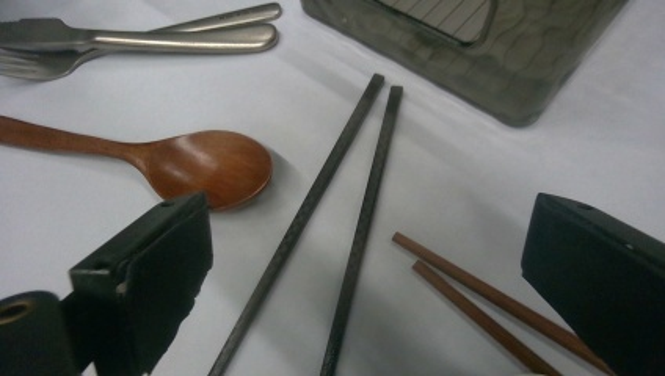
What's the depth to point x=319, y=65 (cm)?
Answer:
Close to 18.9 centimeters.
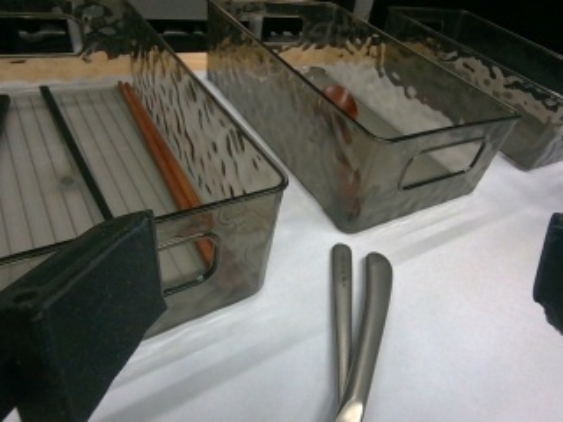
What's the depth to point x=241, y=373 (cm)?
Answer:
Close to 18.1 centimeters.
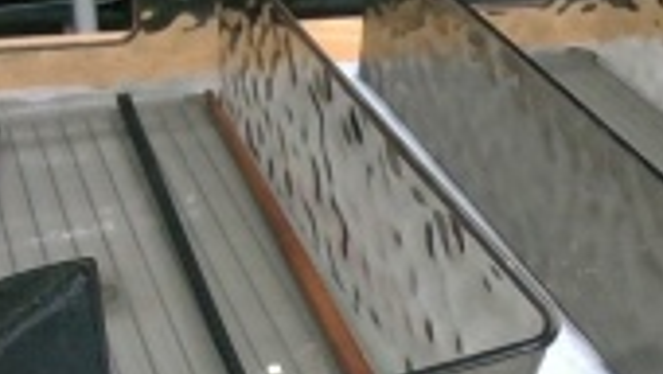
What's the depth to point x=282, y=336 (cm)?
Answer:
Close to 28.2 centimeters.
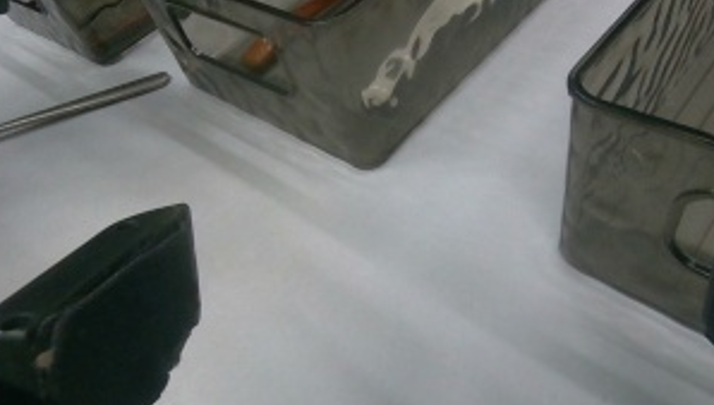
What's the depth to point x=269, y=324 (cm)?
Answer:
Close to 19.6 centimeters.
